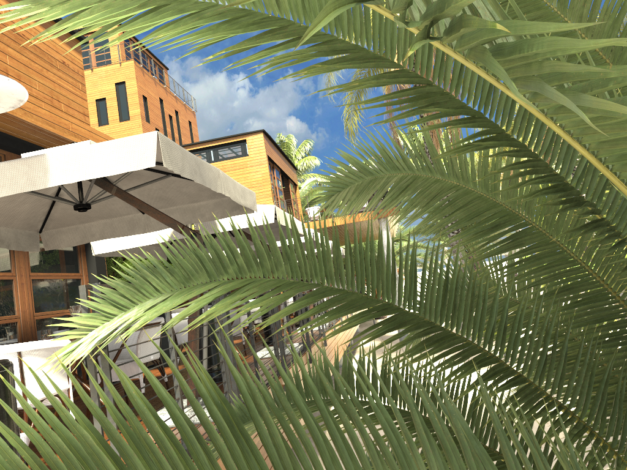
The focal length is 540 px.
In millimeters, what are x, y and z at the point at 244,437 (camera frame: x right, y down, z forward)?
(-118, 364, 930)

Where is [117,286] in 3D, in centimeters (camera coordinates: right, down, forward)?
(-78, 24, 216)

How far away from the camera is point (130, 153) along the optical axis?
10.4 feet

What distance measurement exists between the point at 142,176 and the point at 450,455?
4.47m

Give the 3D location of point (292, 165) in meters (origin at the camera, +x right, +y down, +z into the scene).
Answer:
(-1.04, -3.00, 27.51)

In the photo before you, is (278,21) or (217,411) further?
(278,21)

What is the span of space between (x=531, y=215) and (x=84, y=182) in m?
4.12

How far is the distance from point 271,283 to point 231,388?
2339 mm

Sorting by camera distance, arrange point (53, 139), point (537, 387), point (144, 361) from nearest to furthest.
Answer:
1. point (537, 387)
2. point (144, 361)
3. point (53, 139)

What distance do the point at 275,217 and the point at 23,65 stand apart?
390 centimetres

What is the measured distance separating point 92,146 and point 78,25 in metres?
1.92

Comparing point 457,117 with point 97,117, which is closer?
point 457,117

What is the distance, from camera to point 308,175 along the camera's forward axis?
4672 centimetres

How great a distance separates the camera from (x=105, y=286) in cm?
241

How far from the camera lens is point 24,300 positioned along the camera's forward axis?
5853 mm

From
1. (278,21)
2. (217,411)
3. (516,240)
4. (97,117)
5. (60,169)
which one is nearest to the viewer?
(217,411)

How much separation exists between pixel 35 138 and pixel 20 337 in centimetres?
220

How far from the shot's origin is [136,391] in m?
0.96

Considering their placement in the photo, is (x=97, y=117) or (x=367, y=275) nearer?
(x=367, y=275)

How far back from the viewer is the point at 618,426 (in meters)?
1.54

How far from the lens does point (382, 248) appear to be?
1861 mm

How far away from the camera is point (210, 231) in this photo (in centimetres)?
658

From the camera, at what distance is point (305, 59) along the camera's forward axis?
4.52 ft
